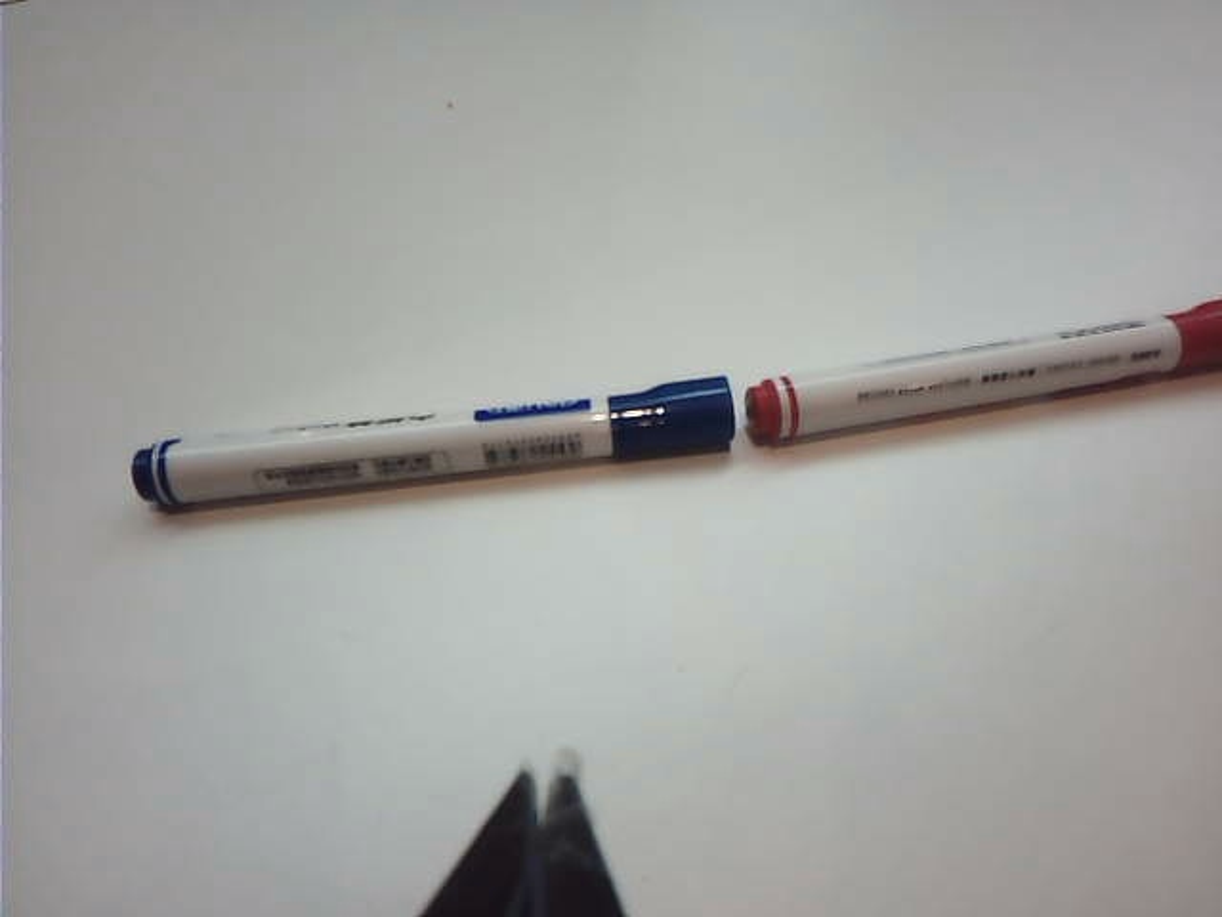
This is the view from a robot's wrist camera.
1. Is the width of the blue-capped marker seen at 673,419 above 2.6 centimetres?
no
2. How long would the blue-capped marker seen at 673,419 be if I held it up to a ruler (centimeters)?
~14.2 centimetres
3. Judging from the image, how far is the red-capped marker seen at 795,405 from the blue-capped marker seen at 673,419 (centimeters)?
~3.0 centimetres
